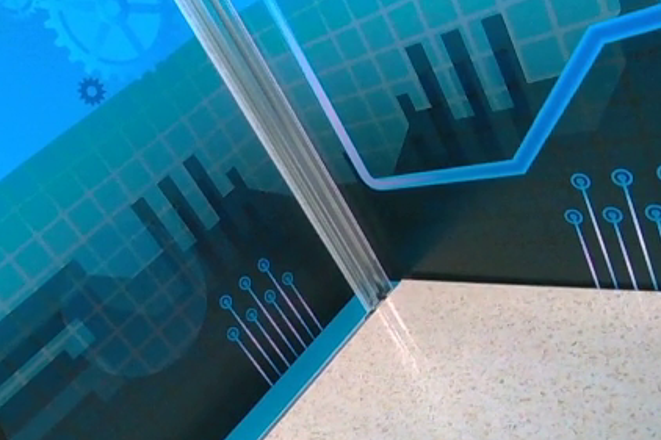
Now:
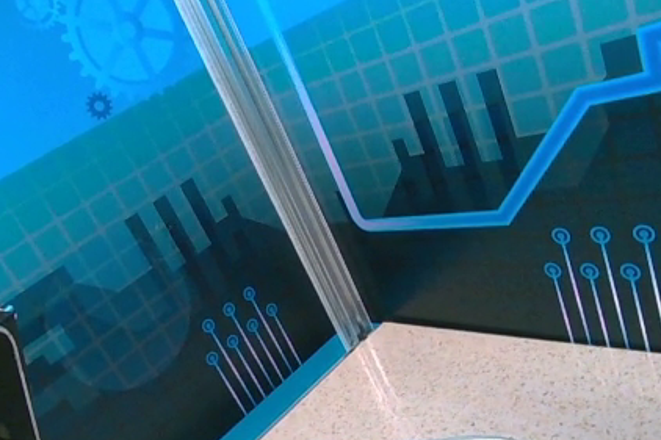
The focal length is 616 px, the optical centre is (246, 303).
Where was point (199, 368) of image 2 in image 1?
[221, 345]
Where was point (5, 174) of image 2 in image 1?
[5, 173]
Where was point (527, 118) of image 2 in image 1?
[537, 62]
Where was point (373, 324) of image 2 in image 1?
[392, 283]
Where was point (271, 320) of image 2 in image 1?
[288, 288]
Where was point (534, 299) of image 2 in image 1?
[557, 247]
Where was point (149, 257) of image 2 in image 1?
[159, 240]
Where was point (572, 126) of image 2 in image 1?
[586, 66]
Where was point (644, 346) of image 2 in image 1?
out of view
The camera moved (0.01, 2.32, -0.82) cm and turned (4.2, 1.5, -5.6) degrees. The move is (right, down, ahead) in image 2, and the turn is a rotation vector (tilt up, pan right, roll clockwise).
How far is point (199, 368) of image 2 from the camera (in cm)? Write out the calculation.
In image 1: (221, 345)
Lens distortion: small
Without the rotation = (221, 345) rotated by (-4.2, -1.5, 5.6) degrees = (198, 387)
Disparity in y = 387 - 368 = 19 px
Pixels from centre = 387 - 303 = 84 px
Depth = (focal length * move down - pixels from centre * move ahead) / disparity = (616 * 2.32 - 84 * (-0.82)) / 19 = (1429.12 - (-68.88)) / 19 = 1498 / 19 = 78.8 cm
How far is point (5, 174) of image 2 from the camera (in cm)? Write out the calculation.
In image 1: (5, 173)
Lens distortion: small
Without the rotation = (5, 173) rotated by (-4.2, -1.5, 5.6) degrees = (1, 195)
Disparity in y = 195 - 174 = 21 px
Pixels from centre = 195 - 303 = -108 px
Depth = (focal length * move down - pixels from centre * move ahead) / disparity = (616 * 2.32 - (-108) * (-0.82)) / 21 = (1429.12 - 88.56) / 21 = 1340.56 / 21 = 63.8 cm
